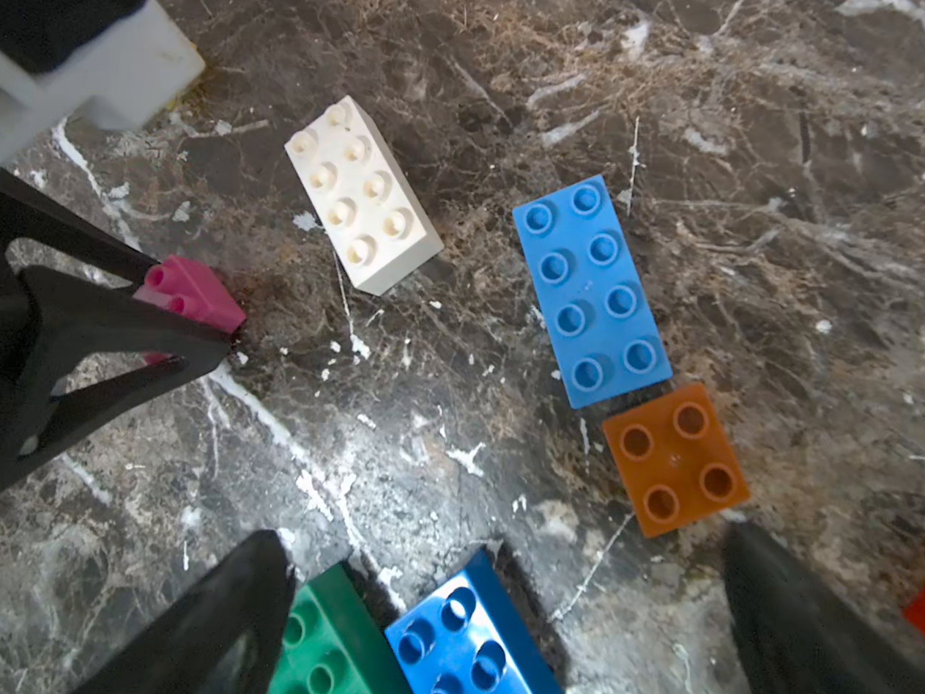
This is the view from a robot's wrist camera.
Input: Suppose I rotate this shot 90° counterclockwise to make it portrait. Will the dark blue brick seen at (474, 644) sit higher or lower in the frame than the orange square?
Output: lower
Input: In a left-right mirrored copy of the photo, which side of the orange square is the dark blue brick seen at (474, 644) on, left or right?
Output: right
Input: If a conveyor moved the green brick seen at (330, 649) sideways until it reached the gripper, would it carry the green brick seen at (330, 649) right or left in the camera image?
Output: right
